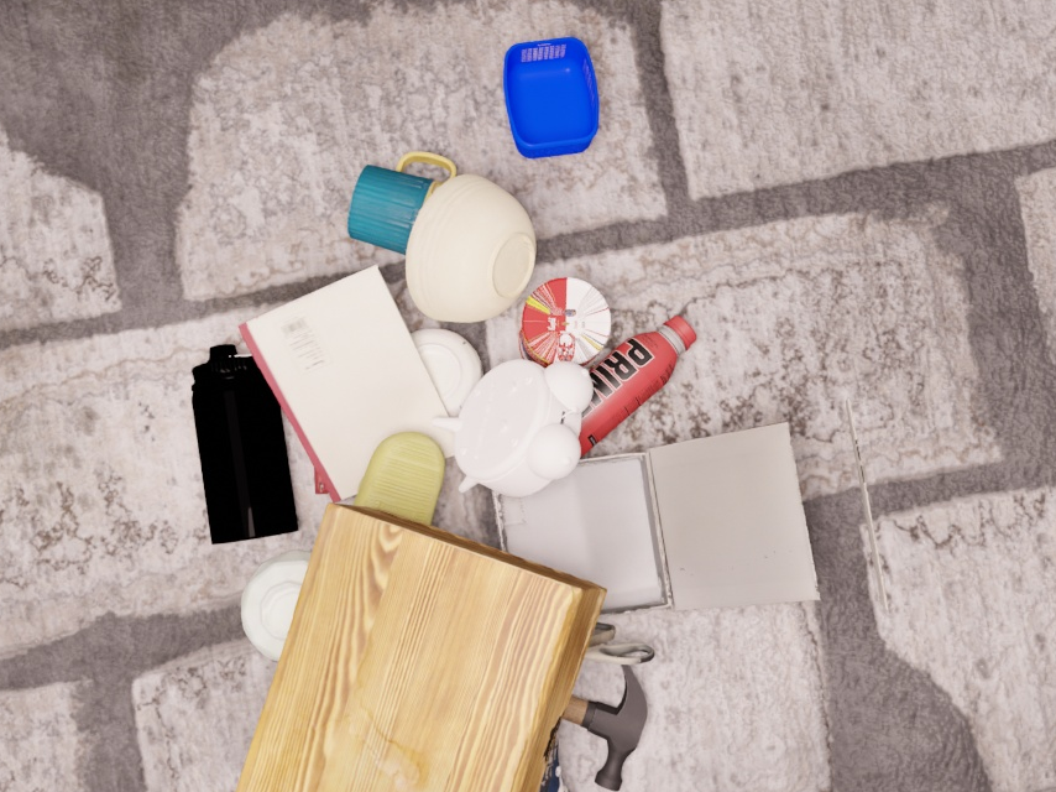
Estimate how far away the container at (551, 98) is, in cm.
119.3
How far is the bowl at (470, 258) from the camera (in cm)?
112.1
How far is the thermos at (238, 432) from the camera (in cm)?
114.1
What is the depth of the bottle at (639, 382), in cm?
116.4
